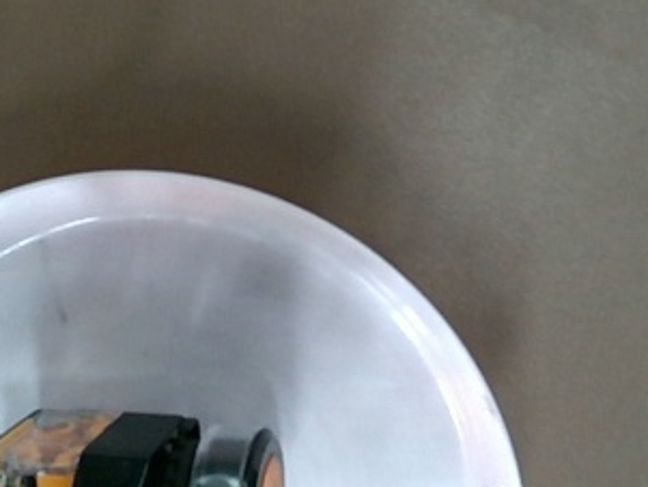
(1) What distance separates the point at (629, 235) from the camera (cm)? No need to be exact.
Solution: 21
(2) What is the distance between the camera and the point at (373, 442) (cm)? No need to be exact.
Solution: 22
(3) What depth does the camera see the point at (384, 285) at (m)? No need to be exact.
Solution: 0.20
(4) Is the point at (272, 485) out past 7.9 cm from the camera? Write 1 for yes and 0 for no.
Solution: 1
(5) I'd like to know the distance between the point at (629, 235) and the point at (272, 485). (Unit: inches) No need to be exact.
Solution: 4
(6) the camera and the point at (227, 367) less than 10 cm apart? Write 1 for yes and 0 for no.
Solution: 0
